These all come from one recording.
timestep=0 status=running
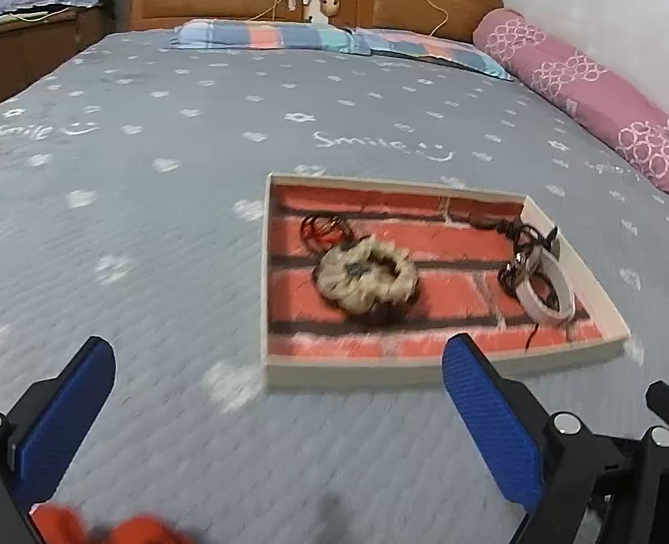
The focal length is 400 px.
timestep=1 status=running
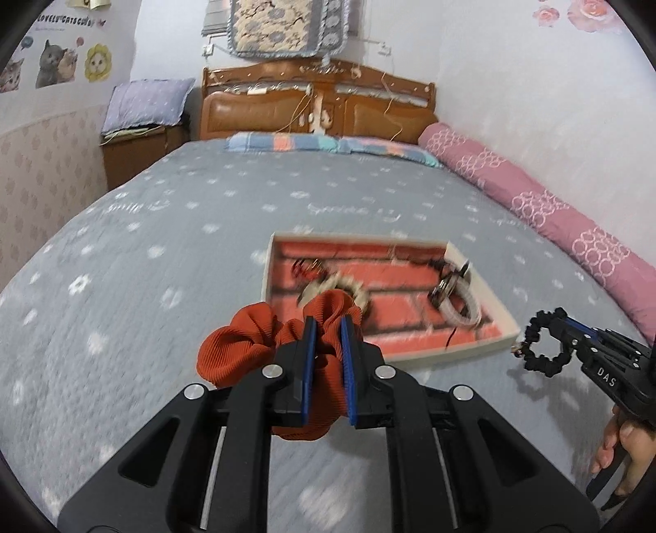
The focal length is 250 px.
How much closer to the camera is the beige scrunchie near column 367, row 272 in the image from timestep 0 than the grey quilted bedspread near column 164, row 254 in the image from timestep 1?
69 mm
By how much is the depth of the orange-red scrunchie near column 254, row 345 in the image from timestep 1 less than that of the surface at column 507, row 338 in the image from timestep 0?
203 mm
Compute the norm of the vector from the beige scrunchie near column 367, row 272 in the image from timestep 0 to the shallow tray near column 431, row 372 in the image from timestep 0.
92 mm
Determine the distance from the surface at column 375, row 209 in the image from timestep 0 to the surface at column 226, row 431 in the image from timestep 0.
298 mm
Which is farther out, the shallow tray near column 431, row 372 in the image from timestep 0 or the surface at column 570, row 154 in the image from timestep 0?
the surface at column 570, row 154 in the image from timestep 0
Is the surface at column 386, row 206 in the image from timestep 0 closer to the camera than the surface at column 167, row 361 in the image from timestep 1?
nope
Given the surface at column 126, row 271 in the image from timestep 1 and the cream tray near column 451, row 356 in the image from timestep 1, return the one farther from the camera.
the surface at column 126, row 271 in the image from timestep 1
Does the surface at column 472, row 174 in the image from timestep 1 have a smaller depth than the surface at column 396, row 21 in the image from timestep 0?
yep
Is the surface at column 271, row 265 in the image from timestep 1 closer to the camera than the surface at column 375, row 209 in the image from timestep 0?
yep
